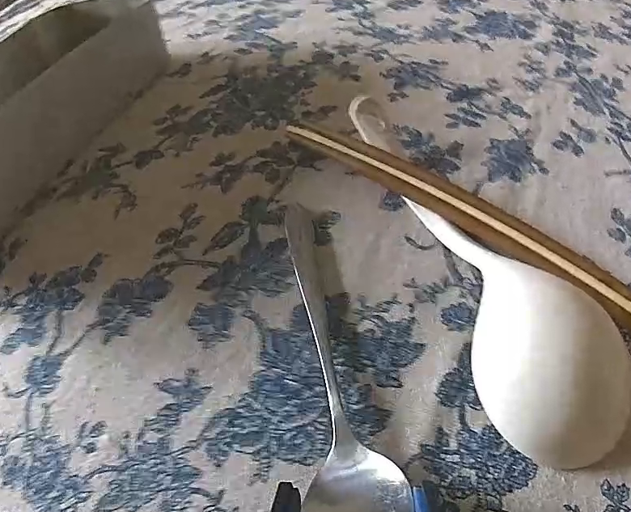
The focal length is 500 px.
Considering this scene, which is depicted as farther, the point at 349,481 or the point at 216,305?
the point at 216,305

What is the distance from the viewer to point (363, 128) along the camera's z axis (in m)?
0.216

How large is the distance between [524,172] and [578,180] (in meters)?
0.027

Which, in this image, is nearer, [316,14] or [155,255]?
[155,255]

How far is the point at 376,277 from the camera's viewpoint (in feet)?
0.570

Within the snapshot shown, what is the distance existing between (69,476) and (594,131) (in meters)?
0.282

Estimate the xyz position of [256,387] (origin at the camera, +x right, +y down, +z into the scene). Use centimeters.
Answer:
(-1.9, 4.0, 14.9)

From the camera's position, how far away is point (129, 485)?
130 millimetres

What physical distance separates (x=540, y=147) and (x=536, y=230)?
0.069 meters

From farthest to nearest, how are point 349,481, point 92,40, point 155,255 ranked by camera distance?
point 92,40
point 155,255
point 349,481

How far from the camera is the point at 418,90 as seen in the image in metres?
0.258

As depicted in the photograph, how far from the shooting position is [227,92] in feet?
0.895

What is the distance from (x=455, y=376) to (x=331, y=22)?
0.926ft

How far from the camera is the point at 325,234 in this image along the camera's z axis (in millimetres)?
189

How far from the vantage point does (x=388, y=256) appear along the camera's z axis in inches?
7.07

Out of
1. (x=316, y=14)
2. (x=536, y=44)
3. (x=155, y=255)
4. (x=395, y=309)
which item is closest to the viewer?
(x=395, y=309)

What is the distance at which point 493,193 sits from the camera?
199 millimetres

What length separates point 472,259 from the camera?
162 millimetres

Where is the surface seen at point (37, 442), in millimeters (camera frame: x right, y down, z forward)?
(-96, 57, 142)

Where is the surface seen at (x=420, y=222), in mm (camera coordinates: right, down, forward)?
(40, -14, 190)

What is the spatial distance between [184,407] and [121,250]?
0.080m
